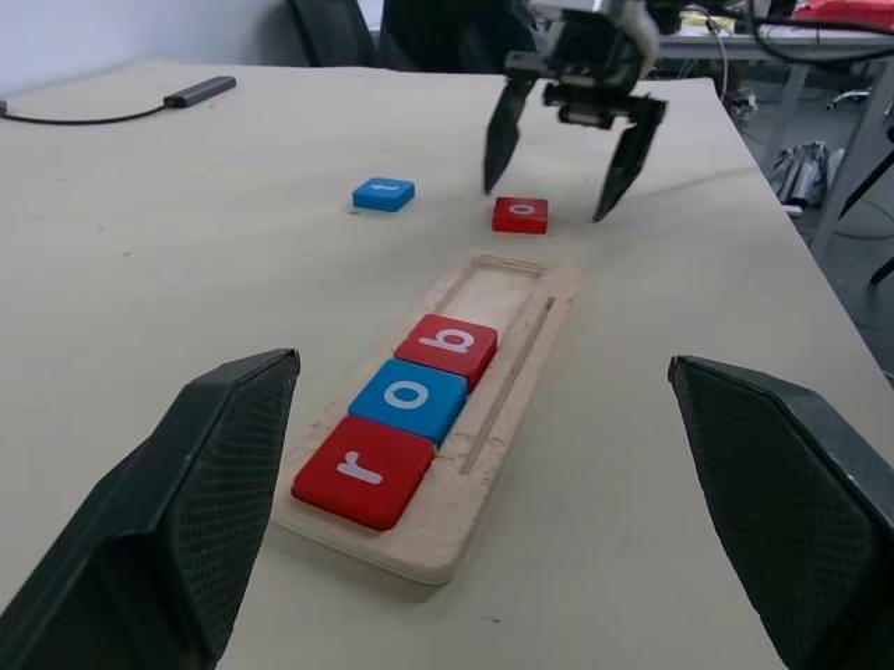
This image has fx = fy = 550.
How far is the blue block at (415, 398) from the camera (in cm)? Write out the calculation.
True size ≈ 3.3 cm
Endpoints: (370, 382), (457, 413)
Size in pixels = √((457 - 370)² + (413 - 382)²) = 92 px
Distance from the camera = focal length · true size / size in pixels = 550 · 3.3 / 92 = 19.7 cm
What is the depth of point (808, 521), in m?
0.066
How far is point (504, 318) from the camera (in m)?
0.246
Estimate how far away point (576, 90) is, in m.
0.309
